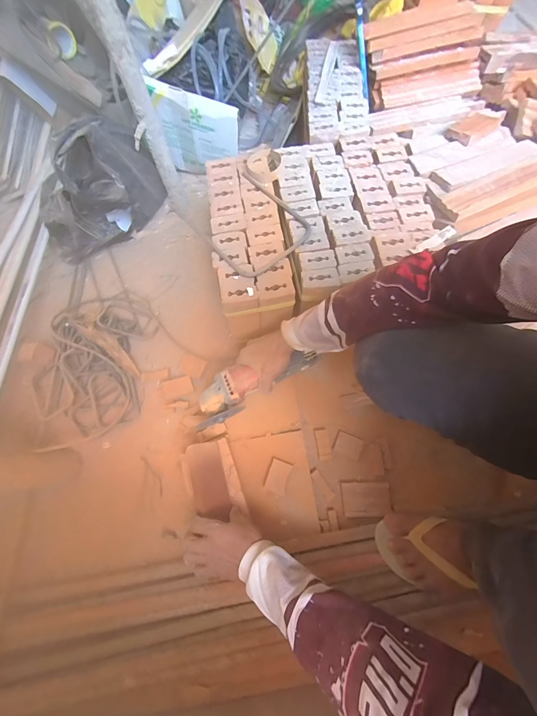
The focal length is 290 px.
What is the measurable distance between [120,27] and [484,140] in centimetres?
73.5

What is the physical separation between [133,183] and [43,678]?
1.00 meters

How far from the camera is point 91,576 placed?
53.5cm

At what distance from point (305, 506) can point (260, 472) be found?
4.36 inches

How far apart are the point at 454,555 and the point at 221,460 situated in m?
0.42

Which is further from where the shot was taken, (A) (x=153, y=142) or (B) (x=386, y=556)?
(A) (x=153, y=142)

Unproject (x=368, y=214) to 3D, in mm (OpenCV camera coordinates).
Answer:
(193, -276, 550)

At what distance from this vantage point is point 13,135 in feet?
2.69

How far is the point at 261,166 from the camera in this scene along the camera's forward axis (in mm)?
573

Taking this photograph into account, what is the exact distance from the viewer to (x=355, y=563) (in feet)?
1.69

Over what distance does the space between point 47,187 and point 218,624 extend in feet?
3.62

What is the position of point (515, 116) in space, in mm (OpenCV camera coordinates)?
(559, -544, 647)

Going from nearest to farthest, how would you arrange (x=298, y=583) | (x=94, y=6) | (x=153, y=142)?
(x=298, y=583), (x=94, y=6), (x=153, y=142)

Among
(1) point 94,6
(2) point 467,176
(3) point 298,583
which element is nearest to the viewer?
(3) point 298,583

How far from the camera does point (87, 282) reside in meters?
0.77

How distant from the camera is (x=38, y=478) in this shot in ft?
1.67

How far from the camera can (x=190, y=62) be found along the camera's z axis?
73.9cm

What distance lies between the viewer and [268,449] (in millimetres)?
620

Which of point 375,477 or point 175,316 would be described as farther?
point 175,316

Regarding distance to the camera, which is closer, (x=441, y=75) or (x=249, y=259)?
(x=249, y=259)

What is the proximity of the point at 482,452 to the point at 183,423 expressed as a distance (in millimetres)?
534

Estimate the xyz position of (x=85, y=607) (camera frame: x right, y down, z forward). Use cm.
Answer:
(-32.7, 44.4, 51.1)

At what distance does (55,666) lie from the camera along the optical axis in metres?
0.47
